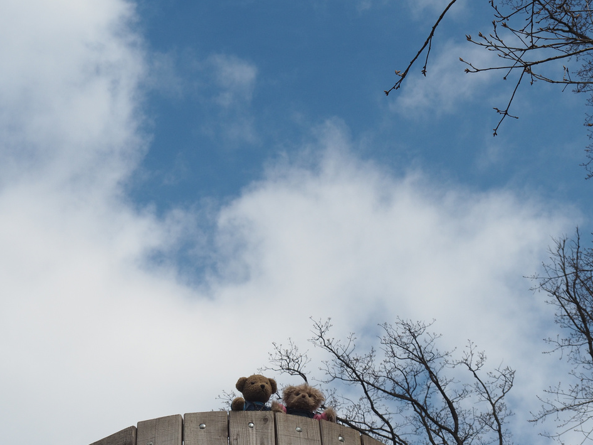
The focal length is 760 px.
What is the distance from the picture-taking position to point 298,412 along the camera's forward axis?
5.45 metres

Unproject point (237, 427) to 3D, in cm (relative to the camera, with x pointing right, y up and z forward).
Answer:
(-23, -81, 298)

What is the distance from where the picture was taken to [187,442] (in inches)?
115

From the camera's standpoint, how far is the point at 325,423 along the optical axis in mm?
3095

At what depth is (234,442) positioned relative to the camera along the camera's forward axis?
115 inches

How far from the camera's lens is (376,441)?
3255 millimetres

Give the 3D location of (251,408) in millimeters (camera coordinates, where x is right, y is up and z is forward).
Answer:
(-301, -1250, 5069)

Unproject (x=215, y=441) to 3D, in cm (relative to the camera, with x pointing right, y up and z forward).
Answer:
(-31, -85, 292)

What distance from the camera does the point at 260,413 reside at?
3001 mm

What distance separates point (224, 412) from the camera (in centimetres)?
306

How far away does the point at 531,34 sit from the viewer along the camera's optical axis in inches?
147

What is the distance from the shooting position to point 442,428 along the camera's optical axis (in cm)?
1071
